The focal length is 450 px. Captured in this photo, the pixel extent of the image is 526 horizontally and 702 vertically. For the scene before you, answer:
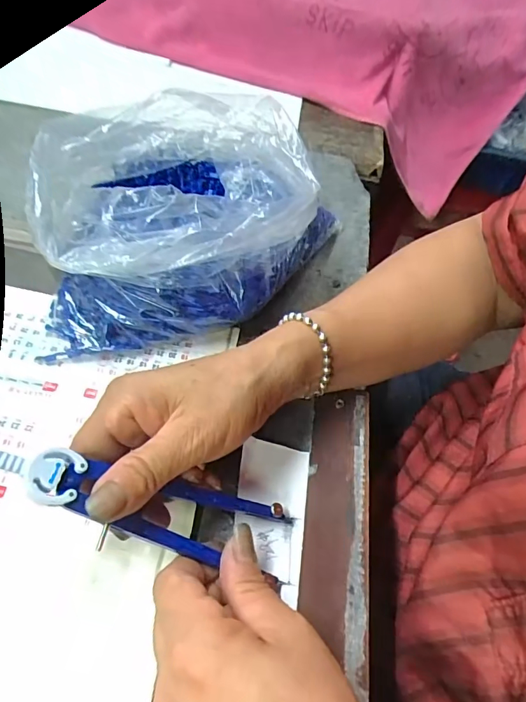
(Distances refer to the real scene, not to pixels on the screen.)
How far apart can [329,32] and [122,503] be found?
23.55 inches

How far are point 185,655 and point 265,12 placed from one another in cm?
63.8

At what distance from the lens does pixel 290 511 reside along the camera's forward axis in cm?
26.7

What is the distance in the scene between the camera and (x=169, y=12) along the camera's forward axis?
60.3cm

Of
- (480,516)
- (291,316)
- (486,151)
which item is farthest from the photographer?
(486,151)

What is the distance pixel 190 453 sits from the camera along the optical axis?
0.701 ft

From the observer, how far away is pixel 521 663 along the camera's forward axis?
0.640 ft

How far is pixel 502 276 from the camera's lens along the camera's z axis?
297 mm

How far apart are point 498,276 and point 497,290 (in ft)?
0.054

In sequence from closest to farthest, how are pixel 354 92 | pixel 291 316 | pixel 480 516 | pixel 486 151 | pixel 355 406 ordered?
1. pixel 480 516
2. pixel 291 316
3. pixel 355 406
4. pixel 354 92
5. pixel 486 151

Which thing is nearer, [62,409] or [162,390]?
[162,390]

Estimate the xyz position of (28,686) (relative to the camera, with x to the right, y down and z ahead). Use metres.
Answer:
(-0.112, 0.161, 0.216)

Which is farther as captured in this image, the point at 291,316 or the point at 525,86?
the point at 525,86

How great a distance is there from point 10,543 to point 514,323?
360 millimetres

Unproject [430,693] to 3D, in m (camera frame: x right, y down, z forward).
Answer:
(0.095, 0.194, 0.255)

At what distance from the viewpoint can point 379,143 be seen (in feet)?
1.721

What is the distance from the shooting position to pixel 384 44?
56.4 cm

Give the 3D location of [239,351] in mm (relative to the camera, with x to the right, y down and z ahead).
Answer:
(-13, 1, 249)

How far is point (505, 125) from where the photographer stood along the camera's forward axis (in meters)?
0.663

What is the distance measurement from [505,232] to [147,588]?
297 mm

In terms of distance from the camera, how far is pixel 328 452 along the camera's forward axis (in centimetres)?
28.7

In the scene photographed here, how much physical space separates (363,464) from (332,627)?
0.092 m

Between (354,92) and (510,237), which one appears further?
(354,92)
